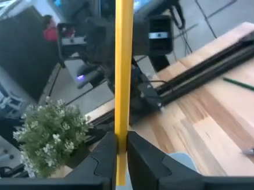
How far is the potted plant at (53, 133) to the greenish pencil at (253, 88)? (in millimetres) 445
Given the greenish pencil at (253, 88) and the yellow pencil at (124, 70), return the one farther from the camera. greenish pencil
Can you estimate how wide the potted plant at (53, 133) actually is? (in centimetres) 17.0
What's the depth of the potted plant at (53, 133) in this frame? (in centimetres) 41.8
